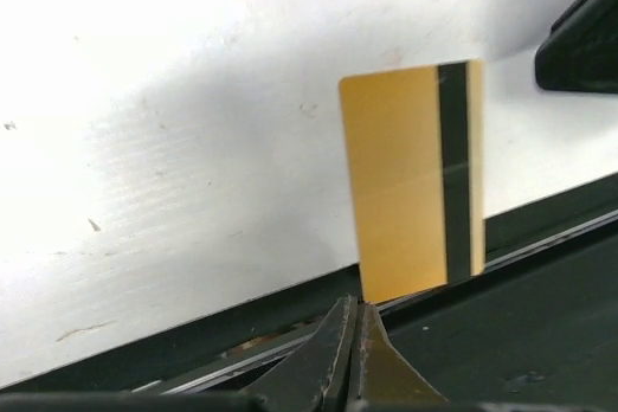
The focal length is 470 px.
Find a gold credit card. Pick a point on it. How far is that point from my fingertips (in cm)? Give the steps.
Where the fingertips would meet: at (357, 312), depth ≈ 14.9 cm
Gold credit card: at (413, 122), depth ≈ 16.4 cm
Forward = object depth - fingertip depth = 16.4 - 14.9 = 1.5 cm
Right of the fingertips ≈ 1.9 cm
Down from the fingertips ≈ -6.5 cm
Distance = √(forward² + right² + down²) = √(1.5² + 1.9² + (-6.5)²) = 6.9 cm
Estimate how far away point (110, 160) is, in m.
0.135
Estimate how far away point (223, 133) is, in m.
0.143
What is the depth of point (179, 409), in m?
0.033
